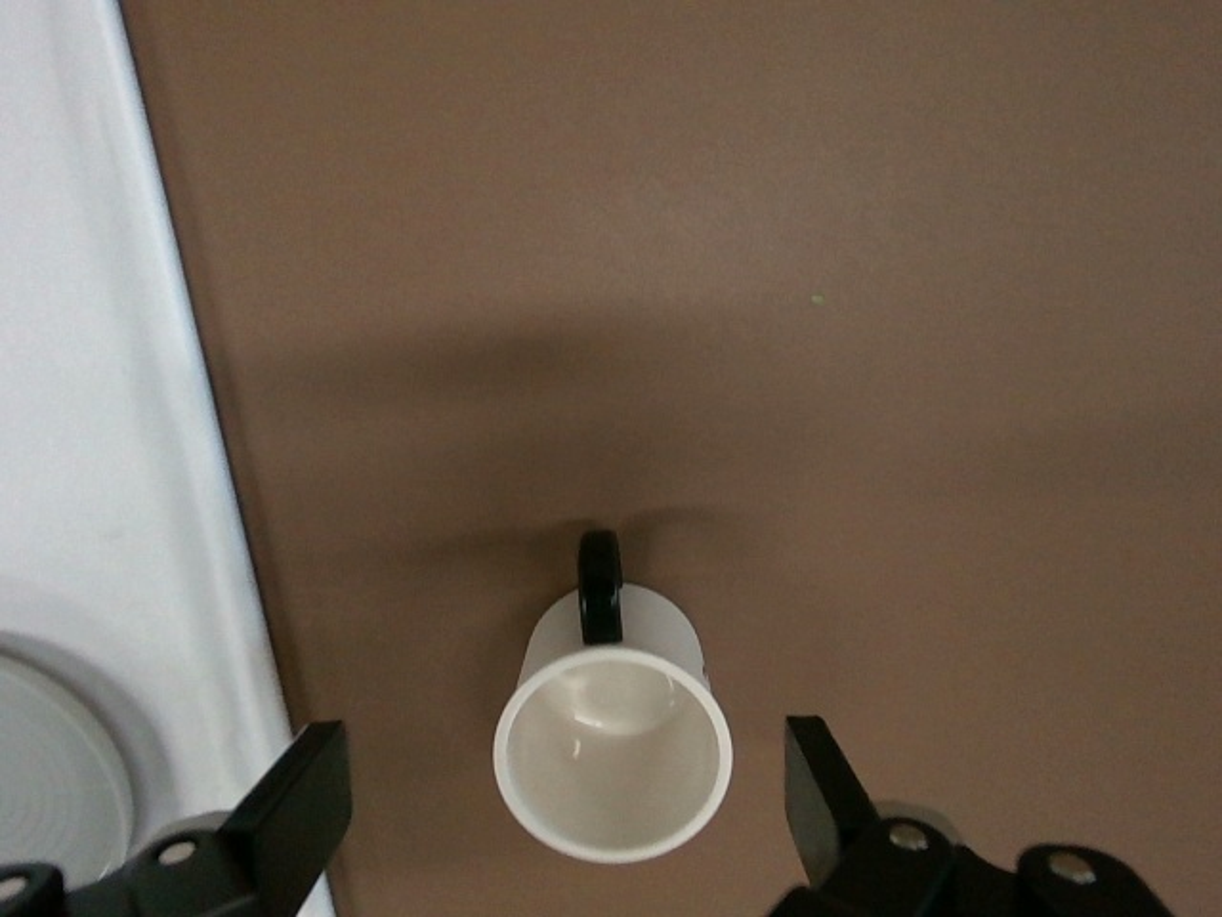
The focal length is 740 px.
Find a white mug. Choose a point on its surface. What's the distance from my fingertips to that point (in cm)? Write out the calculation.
Where the fingertips would meet: at (566, 730), depth ≈ 16.4 cm
White mug: at (613, 755), depth ≈ 37.0 cm
Forward = object depth - fingertip depth = 37.0 - 16.4 = 20.6 cm
Right of the fingertips ≈ 1.0 cm
Down from the fingertips ≈ 8.8 cm
Distance = sqrt(forward^2 + right^2 + down^2) = sqrt(20.6^2 + 1.0^2 + 8.8^2) = 22.4 cm
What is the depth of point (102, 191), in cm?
33.1
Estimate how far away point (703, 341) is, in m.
0.343
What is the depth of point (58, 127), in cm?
32.5
